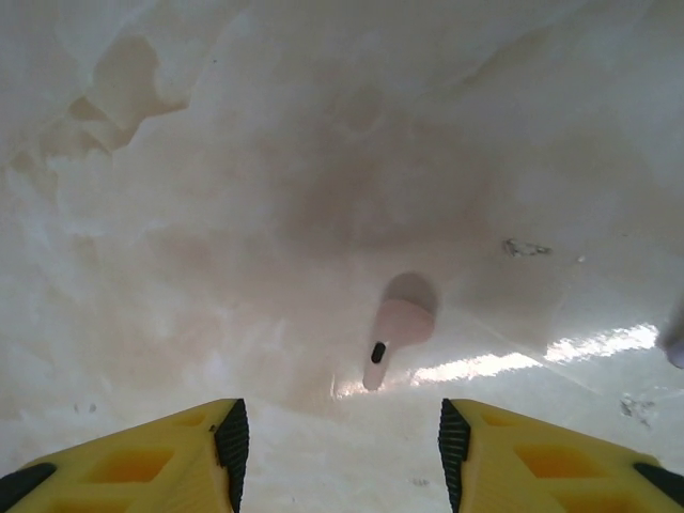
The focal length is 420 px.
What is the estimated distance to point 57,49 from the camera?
5.29 inches

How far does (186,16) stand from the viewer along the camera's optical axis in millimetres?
119

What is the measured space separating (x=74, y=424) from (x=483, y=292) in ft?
0.601

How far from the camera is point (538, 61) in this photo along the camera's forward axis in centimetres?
9.8

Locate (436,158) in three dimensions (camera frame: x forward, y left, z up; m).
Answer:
(0.111, -0.025, 0.027)

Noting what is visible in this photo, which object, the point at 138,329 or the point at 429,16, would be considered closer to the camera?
the point at 429,16

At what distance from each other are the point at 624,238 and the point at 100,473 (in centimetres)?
12.0

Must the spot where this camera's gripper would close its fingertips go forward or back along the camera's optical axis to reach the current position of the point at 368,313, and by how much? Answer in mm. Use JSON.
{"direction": "forward", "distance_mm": 35}

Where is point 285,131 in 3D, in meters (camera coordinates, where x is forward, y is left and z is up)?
(0.120, 0.016, 0.037)

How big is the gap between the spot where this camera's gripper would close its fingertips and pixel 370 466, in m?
0.062

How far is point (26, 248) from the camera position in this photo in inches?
6.41

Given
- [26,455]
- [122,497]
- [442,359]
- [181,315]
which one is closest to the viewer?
[122,497]

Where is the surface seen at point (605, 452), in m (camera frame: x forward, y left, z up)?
(0.066, -0.042, -0.030)

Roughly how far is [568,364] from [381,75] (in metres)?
0.093

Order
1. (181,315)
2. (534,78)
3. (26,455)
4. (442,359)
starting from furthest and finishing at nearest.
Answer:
(26,455)
(181,315)
(442,359)
(534,78)

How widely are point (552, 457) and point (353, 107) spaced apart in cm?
9.2

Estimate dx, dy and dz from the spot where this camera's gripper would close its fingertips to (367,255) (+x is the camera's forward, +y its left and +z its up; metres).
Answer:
(0.030, -0.007, 0.037)

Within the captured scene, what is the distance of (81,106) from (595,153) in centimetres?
15.4

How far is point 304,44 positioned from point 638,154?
0.287 feet

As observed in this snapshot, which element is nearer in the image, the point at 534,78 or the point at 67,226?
the point at 534,78

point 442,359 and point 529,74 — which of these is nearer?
point 529,74

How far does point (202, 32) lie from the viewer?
119 millimetres

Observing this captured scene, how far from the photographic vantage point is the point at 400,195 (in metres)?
0.116

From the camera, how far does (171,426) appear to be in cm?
7.6

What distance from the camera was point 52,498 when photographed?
56 millimetres

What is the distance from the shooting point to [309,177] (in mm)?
122

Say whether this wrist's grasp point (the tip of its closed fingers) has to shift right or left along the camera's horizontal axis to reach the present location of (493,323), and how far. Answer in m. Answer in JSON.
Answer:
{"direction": "right", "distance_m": 0.042}
